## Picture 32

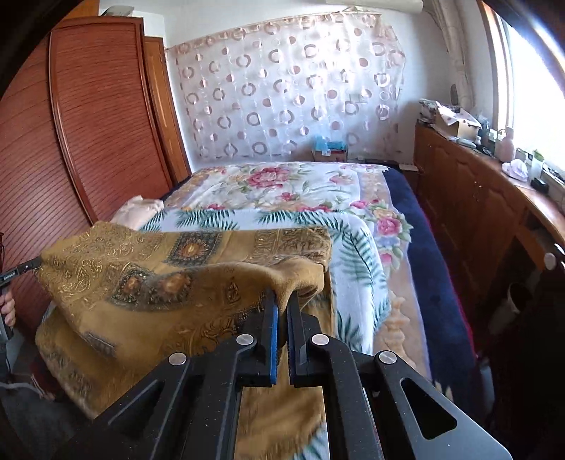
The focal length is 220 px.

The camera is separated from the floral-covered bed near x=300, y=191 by 108.1 centimetres.
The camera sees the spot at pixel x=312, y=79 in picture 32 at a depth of 152.3 centimetres.
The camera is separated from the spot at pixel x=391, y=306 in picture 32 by 49.4 centimetres.
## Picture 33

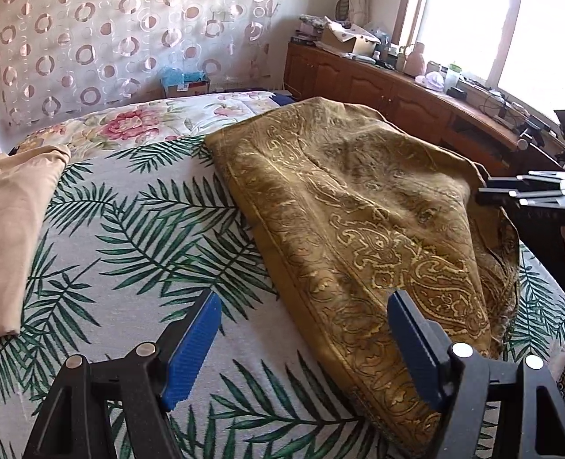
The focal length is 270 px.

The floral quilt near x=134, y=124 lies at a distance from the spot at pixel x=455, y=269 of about 113.5 centimetres.
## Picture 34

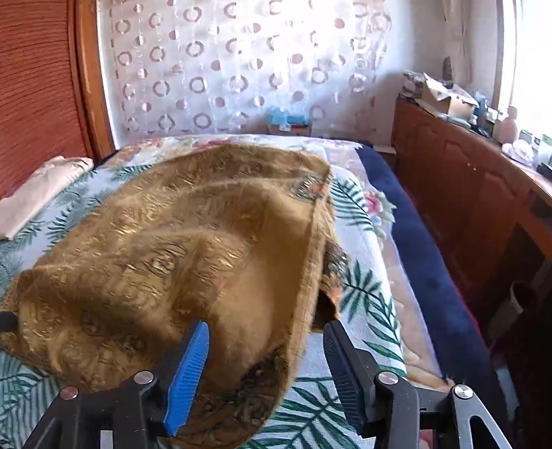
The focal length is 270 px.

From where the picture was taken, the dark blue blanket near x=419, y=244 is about 62.4 centimetres away.
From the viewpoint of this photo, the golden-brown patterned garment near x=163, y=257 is 17.0 centimetres away.
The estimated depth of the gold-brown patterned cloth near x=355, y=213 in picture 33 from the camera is 20.7 centimetres.
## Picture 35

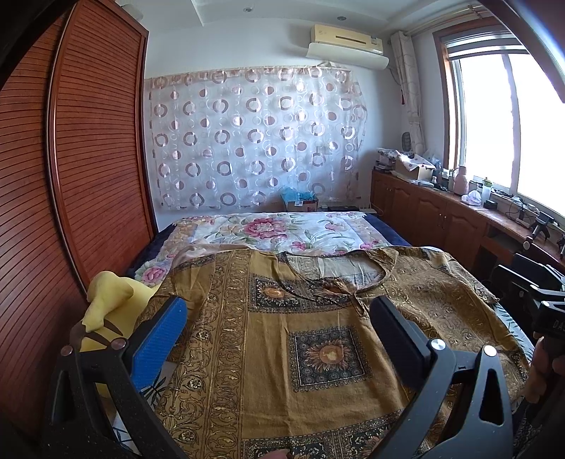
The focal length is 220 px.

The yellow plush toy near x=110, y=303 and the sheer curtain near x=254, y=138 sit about 185.0 centimetres from each other.
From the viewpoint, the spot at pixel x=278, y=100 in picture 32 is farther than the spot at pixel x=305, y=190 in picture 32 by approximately 61.8 centimetres.
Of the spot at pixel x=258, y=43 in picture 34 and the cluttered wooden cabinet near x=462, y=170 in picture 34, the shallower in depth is the cluttered wooden cabinet near x=462, y=170 in picture 34.
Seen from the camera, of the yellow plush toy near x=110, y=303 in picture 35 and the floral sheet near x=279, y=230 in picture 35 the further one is the floral sheet.
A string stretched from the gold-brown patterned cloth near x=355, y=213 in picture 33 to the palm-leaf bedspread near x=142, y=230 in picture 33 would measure 17.4 centimetres.
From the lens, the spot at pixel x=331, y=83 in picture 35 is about 168.9 centimetres away.
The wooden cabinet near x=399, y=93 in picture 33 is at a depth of 119.9 centimetres.
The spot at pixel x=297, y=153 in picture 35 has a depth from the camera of 198.1 centimetres.
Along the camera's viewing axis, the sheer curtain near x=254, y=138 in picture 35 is 188.3 centimetres out.
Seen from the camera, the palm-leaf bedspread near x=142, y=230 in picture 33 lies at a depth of 20.8 centimetres.
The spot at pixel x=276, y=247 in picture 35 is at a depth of 106.5 centimetres.
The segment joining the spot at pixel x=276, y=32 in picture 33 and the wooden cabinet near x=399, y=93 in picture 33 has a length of 113.3 centimetres.
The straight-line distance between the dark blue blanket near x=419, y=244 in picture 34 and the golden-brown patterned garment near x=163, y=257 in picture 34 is 63.6 centimetres.
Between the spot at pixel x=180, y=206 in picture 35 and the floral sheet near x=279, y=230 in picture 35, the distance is 132.2 centimetres.
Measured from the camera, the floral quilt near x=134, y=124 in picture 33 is 92.0 centimetres away.
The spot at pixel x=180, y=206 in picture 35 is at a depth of 207.8 centimetres.
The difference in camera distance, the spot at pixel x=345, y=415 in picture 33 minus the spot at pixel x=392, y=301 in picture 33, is 2.5 centimetres.
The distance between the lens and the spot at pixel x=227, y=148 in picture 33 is 27.2 centimetres.
